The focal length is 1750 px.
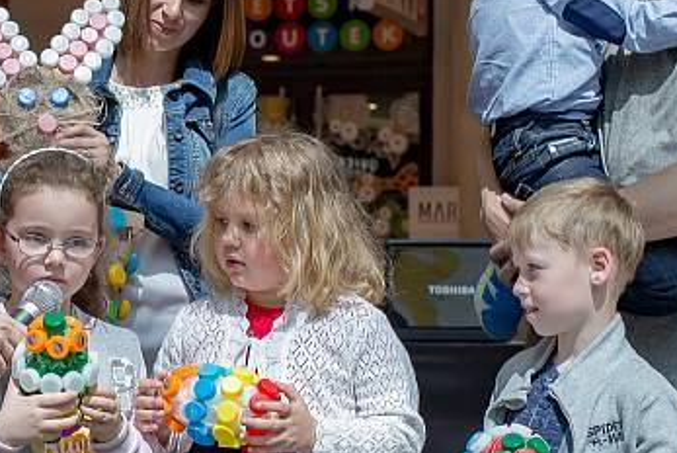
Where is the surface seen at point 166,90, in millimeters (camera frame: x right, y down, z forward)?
(-273, -216, 2786)

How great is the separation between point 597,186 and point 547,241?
0.36ft

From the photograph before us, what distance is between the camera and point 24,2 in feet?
34.4

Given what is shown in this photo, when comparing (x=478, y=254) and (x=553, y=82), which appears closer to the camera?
(x=553, y=82)

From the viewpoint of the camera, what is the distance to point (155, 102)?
9.11ft

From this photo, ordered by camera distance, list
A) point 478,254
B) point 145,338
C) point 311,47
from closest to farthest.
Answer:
point 145,338
point 478,254
point 311,47

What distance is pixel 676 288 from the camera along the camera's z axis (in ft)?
8.37

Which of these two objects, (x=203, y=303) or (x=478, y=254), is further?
(x=478, y=254)

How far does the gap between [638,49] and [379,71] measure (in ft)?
25.5

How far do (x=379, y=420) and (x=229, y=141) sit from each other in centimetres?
64

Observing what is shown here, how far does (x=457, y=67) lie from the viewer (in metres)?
9.59

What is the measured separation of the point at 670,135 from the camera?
8.56 feet

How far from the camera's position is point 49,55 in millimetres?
2647

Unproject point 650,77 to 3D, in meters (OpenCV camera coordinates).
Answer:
(0.46, -0.22, 2.65)

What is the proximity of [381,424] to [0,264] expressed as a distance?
62 cm

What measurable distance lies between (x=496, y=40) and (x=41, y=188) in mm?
694

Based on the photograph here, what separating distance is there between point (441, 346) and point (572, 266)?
167cm

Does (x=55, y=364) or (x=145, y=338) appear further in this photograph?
(x=145, y=338)

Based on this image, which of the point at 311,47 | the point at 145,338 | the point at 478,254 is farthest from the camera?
the point at 311,47

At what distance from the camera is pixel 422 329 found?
4.22 metres

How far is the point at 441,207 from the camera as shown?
30.2 feet

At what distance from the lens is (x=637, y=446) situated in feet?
7.76

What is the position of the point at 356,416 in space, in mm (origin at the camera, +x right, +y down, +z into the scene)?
(24, 258, 2389)
